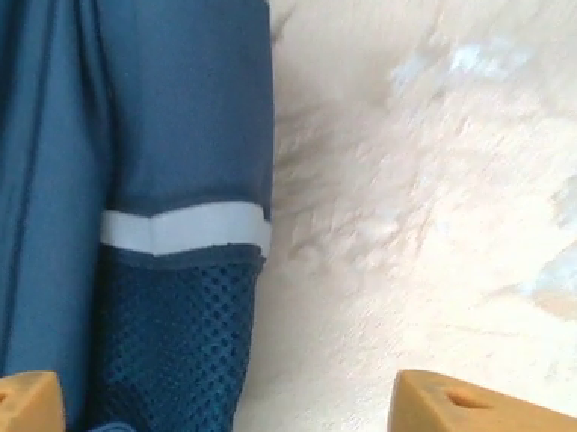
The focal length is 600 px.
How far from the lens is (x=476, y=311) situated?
198 mm

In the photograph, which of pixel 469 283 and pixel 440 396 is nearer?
pixel 440 396

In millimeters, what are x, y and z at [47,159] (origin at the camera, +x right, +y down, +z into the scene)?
(-68, -16, 162)

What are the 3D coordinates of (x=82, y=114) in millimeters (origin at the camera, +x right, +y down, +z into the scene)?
(-59, -29, 165)

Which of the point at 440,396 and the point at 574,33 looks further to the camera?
the point at 574,33

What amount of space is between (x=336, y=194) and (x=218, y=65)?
0.238 feet

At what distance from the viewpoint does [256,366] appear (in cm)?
21.4

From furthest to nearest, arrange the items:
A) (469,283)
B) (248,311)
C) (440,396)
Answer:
(469,283) > (248,311) > (440,396)

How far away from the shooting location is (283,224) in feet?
0.714

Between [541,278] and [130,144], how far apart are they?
132mm

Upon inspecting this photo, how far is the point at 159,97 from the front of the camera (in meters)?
0.159

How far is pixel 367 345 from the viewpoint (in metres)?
0.205

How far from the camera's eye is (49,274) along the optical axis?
0.523 feet

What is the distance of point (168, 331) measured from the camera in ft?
0.508

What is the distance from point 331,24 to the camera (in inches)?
8.75

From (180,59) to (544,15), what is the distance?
125 millimetres

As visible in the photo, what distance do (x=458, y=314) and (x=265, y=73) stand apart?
0.324 ft

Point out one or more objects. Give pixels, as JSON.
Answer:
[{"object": "mesh side pocket", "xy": [172, 385]}]
